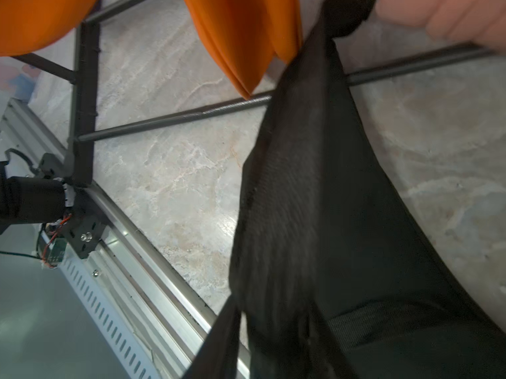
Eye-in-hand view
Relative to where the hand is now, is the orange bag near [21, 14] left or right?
left
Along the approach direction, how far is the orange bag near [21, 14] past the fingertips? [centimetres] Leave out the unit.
18.1
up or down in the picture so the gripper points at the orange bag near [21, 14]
up
